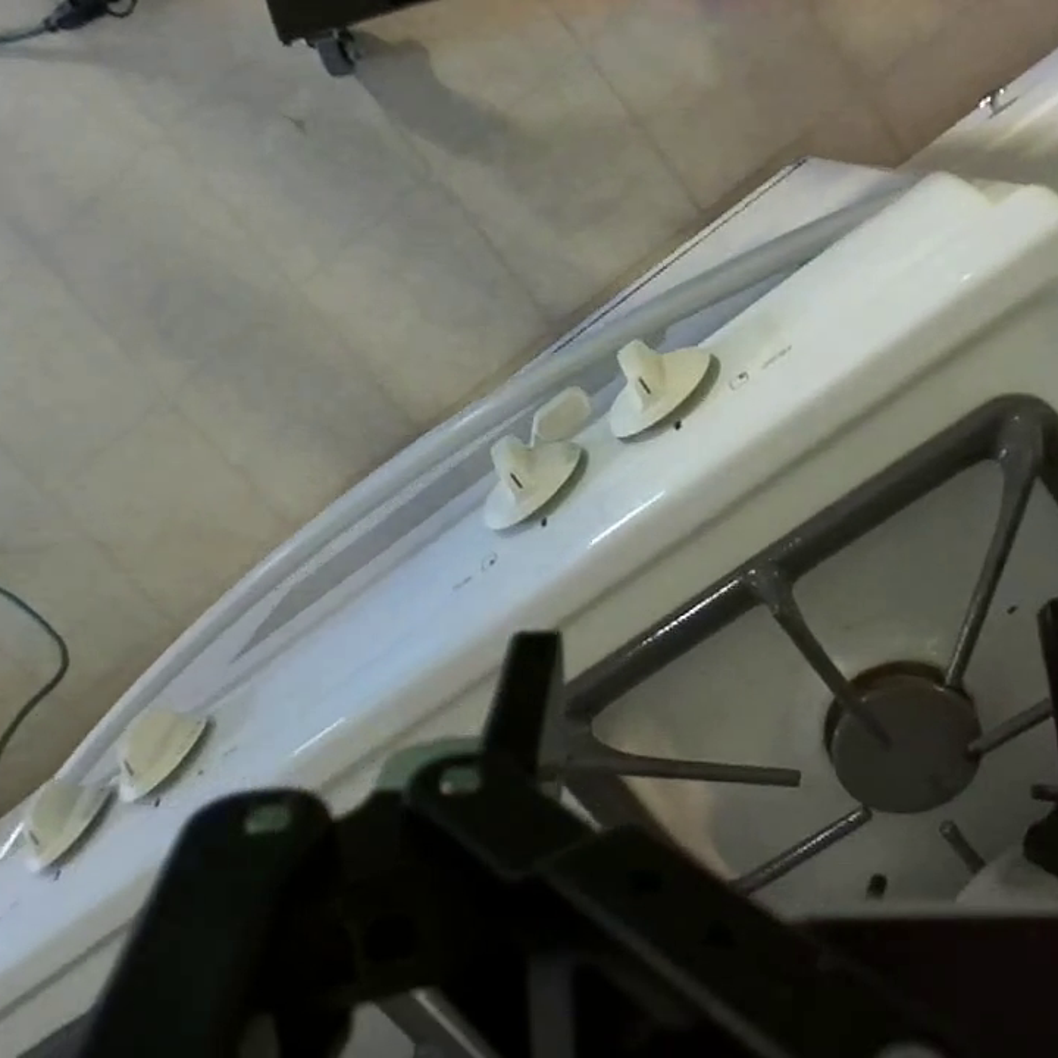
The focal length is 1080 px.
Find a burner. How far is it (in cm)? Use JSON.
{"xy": [902, 773], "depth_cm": 49.0}
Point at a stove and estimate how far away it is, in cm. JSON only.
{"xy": [935, 465], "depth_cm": 42.4}
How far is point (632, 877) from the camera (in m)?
0.09
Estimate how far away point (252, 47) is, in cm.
125.1
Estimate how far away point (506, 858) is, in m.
0.10
